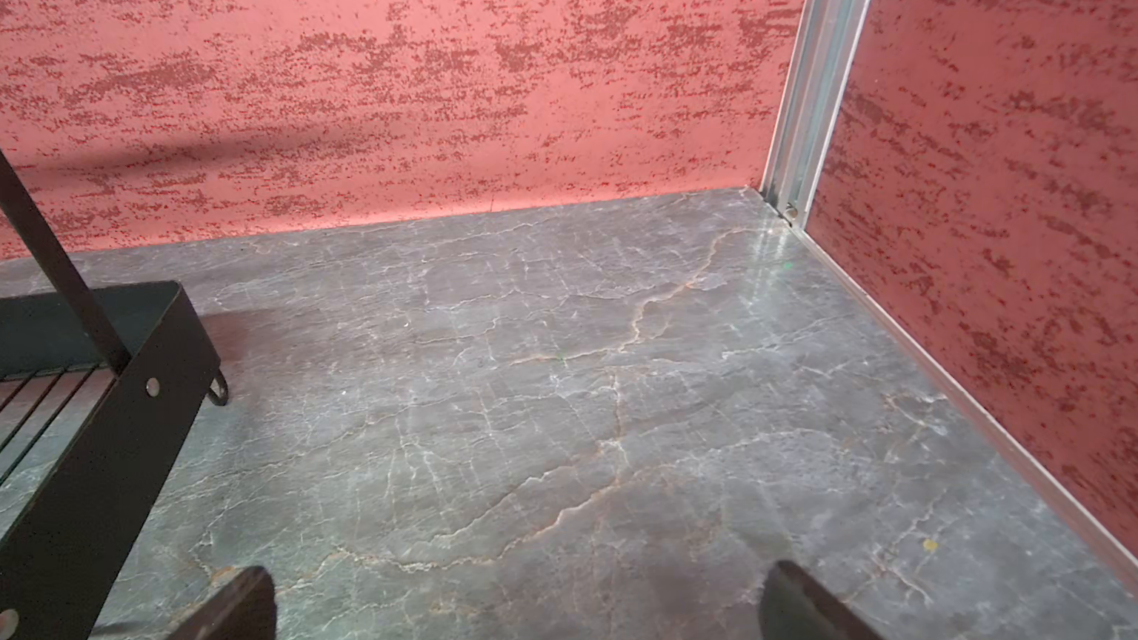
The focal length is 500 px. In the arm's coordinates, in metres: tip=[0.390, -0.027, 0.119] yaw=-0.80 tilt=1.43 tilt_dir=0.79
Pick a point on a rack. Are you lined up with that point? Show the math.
Rack: pixel (61, 481)
Where the gripper would land if it went straight down: below the image
Error right in the image ~ -0.163 m
Error up in the image ~ 0.061 m
Image right, in the arm's axes = (cos(yaw), sin(yaw)) = (cos(-0.80), sin(-0.80)) = (0.697, -0.717)
Image up, in the arm's axes = (-sin(yaw), cos(yaw)) = (0.717, 0.697)
Move = error right * image right + error up * image up = -0.163 * (0.697, -0.717) + 0.061 * (0.717, 0.697) = (-0.070, 0.159) m
New position = tip + move = (0.390, -0.027) + (-0.070, 0.159) = (0.320, 0.132) m
Length of the move = sqrt((-0.070)**2 + 0.159**2) = 0.174 m
Lined up (within 0.02 m)? 0.174 >= 0.02, so no
